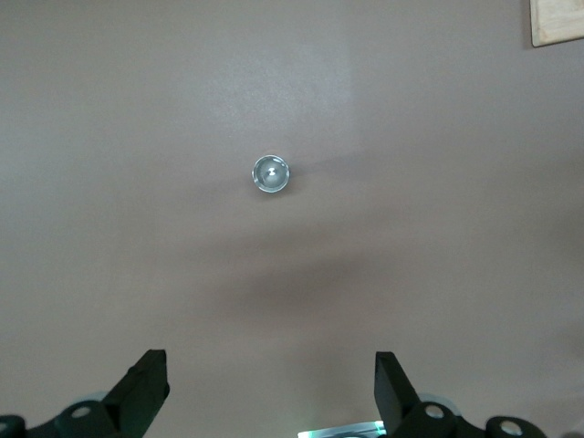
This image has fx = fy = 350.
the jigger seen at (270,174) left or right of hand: left
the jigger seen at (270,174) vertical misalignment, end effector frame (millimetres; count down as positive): -102
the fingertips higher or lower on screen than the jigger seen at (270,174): lower
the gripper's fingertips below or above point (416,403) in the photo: above
